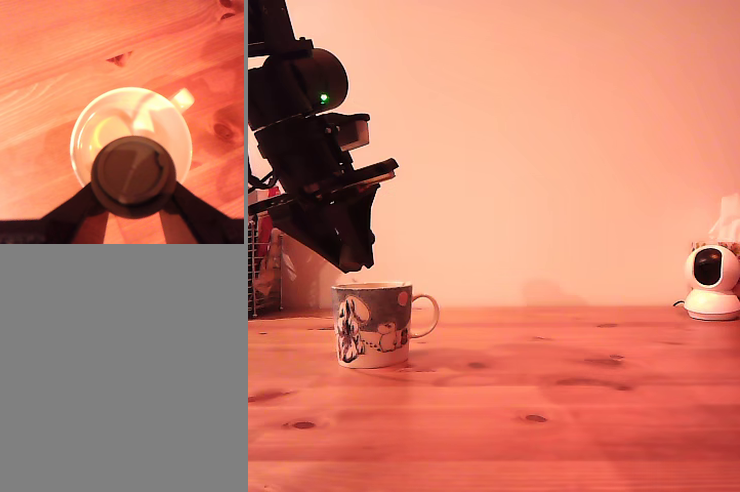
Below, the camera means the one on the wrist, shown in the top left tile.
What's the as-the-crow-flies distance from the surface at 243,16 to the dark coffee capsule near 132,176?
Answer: 265 millimetres
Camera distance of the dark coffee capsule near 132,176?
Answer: 94 millimetres
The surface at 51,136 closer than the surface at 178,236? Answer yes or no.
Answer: no
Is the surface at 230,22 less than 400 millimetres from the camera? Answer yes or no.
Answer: yes
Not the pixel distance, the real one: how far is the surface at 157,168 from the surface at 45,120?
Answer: 158 millimetres
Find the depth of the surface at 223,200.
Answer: 240 millimetres
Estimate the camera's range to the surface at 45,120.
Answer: 224 millimetres
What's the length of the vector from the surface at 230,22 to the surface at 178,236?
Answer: 261 millimetres
